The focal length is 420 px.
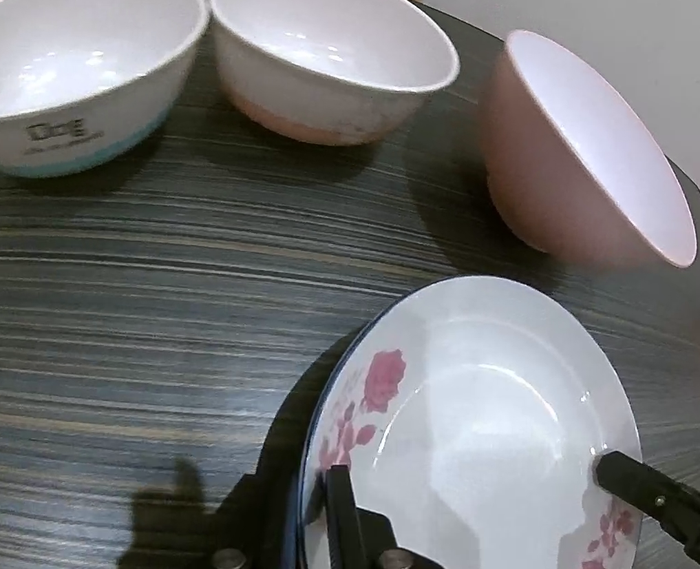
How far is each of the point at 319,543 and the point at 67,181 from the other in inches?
7.01

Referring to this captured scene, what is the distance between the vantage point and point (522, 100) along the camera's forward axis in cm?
16.4

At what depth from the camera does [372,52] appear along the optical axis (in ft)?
0.744

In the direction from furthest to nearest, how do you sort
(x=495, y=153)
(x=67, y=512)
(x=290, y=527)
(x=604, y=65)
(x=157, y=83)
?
(x=604, y=65)
(x=495, y=153)
(x=157, y=83)
(x=67, y=512)
(x=290, y=527)

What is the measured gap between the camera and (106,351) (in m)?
0.135

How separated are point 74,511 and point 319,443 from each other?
3.60 inches

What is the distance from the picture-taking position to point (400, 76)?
21.7cm

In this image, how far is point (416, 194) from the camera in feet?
0.733

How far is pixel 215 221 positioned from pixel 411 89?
98mm

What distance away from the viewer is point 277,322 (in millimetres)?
164

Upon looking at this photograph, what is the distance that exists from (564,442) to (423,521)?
0.081m

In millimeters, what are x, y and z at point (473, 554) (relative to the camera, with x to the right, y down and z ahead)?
(51, 102, 135)

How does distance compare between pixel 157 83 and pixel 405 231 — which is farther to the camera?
pixel 405 231

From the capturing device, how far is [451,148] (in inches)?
10.00

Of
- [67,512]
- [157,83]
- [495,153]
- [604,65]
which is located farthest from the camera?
[604,65]

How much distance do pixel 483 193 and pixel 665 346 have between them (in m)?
0.212

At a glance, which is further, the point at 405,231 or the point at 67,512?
the point at 405,231

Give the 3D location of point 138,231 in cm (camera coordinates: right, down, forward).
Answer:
(-8.6, -2.5, 15.9)

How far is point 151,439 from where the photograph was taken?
0.128 m

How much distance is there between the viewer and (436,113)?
0.872ft

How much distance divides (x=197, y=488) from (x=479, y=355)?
0.389 feet

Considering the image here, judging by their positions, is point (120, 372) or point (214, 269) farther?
point (214, 269)

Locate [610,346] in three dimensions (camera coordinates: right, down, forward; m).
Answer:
(0.176, 0.033, 0.244)
